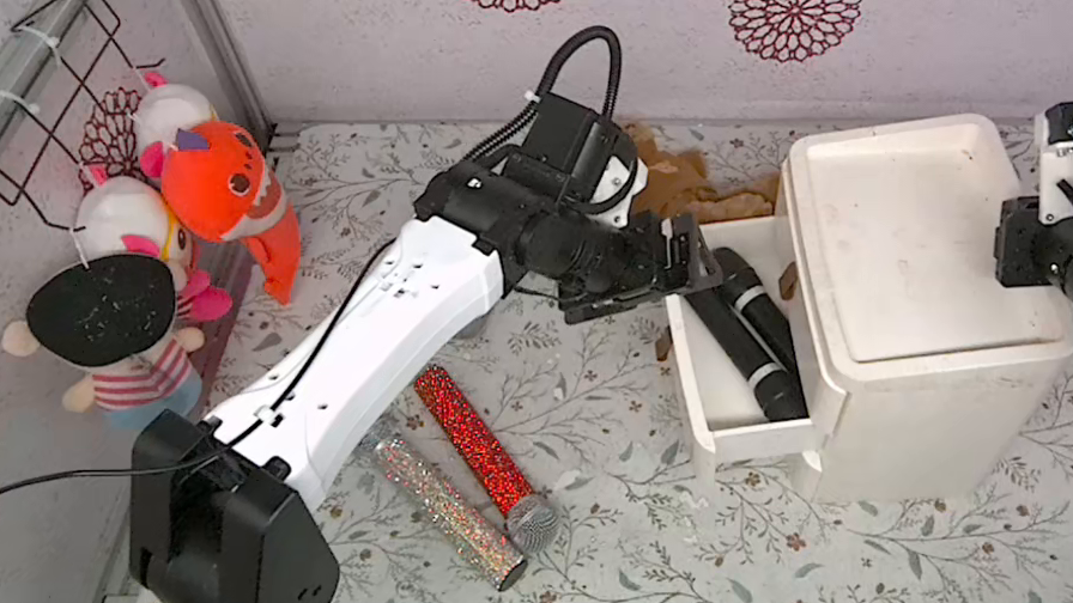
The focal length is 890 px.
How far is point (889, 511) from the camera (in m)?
0.896
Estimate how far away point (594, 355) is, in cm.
101.2
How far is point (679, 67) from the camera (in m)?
1.223
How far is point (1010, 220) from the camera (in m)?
0.696
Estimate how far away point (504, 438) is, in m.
0.951
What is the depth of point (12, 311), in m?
0.795
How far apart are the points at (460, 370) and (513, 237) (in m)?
0.488
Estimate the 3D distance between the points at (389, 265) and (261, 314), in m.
0.596
